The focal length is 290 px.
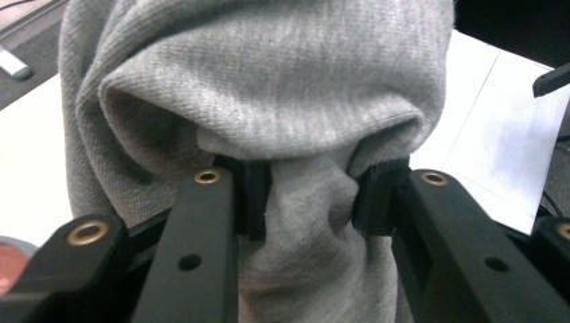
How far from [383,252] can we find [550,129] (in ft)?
1.40

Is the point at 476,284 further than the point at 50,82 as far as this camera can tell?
No

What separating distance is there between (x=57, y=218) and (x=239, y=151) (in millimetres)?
324

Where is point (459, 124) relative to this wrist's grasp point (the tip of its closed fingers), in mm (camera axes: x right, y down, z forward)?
(222, -44, 270)

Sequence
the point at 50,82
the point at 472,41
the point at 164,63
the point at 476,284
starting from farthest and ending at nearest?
the point at 472,41, the point at 50,82, the point at 164,63, the point at 476,284

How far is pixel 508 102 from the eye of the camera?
15.72 inches

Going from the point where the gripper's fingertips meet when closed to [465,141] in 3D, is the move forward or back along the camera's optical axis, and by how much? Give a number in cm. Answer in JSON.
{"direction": "forward", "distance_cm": 25.8}

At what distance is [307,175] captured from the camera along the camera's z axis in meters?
0.08

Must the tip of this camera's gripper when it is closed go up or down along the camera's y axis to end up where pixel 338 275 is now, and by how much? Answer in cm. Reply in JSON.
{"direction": "down", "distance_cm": 4.1}

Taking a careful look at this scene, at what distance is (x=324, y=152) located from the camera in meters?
0.08

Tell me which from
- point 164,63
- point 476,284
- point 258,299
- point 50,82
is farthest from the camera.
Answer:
point 50,82

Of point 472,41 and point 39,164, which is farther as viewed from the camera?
point 472,41

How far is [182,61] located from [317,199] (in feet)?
0.17

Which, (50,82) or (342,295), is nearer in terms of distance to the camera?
(342,295)

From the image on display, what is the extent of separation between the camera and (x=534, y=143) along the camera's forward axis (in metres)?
0.37

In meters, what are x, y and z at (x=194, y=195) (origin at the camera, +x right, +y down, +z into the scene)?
(-0.023, 0.008, 0.072)

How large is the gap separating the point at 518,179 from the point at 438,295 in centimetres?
37.5

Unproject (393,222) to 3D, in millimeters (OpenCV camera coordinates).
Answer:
(33, 18, 88)

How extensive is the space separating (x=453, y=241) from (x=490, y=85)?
45.4 cm

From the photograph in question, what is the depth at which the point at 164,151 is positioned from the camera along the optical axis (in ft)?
0.29

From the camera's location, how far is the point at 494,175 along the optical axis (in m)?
0.35

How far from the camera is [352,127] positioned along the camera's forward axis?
0.246ft

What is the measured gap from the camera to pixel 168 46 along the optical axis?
0.234ft

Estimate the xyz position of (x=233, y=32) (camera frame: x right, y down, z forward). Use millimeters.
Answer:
(-13, -32, 71)

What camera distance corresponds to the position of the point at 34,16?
122.4cm

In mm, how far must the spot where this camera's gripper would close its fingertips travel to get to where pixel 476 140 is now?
353

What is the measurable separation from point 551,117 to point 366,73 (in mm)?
464
